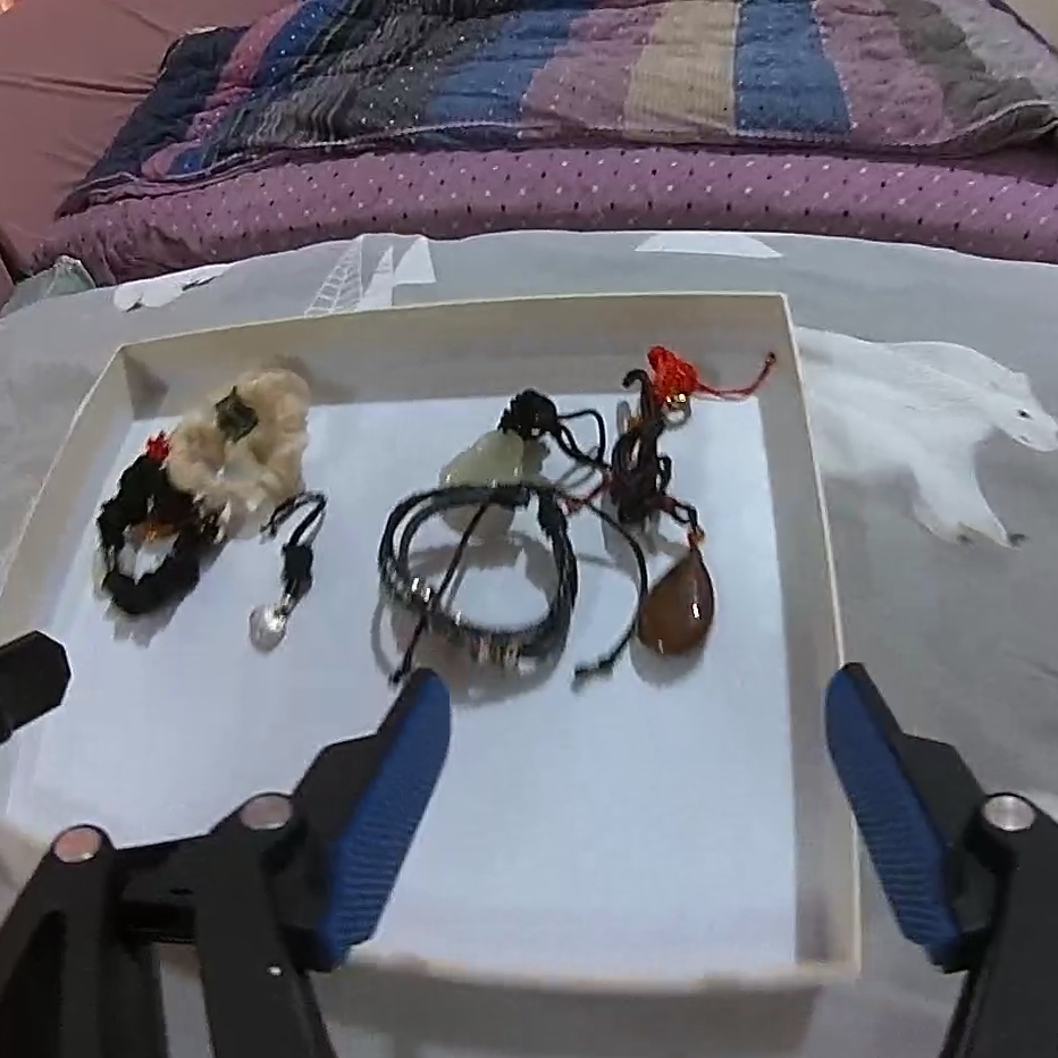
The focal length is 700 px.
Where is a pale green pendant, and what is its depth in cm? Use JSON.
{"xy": [496, 460], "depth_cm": 25.4}
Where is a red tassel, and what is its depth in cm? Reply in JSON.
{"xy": [672, 375], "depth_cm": 25.3}
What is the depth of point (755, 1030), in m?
0.151
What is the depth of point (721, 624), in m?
0.224
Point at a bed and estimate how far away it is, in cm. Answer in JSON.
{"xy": [632, 85], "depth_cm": 93.0}
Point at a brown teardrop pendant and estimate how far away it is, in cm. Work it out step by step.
Location: (678, 613)
Opposite edges: (657, 653), (704, 563)
Span in the image = √((704 - 657)² + (653 - 563)²) = 102 px
Actual span ≈ 3.3 cm
Depth = focal length · actual span / span in the image = 700 · 3.3 / 102 = 22.6 cm
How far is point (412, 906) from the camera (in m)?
0.175
